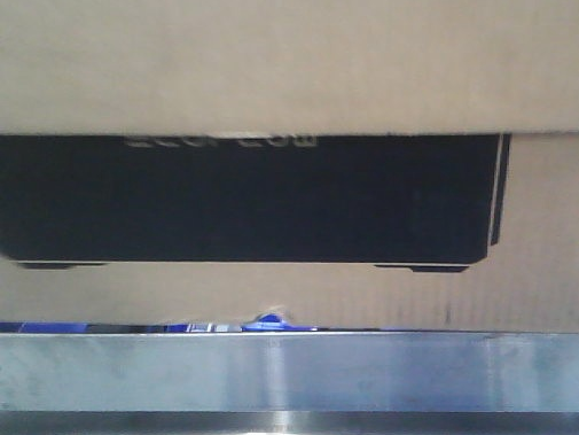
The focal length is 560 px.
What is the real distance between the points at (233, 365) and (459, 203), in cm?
16.7
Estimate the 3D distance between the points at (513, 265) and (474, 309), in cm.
3.2
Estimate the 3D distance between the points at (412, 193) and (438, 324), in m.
0.08
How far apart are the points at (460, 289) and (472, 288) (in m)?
0.006
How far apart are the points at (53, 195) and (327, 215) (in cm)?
12.6
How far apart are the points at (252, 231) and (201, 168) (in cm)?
3.8
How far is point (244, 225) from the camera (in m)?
0.26
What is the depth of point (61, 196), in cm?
25.9
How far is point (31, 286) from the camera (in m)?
0.29
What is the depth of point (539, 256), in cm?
26.7
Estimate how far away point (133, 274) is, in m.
0.28
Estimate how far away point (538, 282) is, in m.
0.28
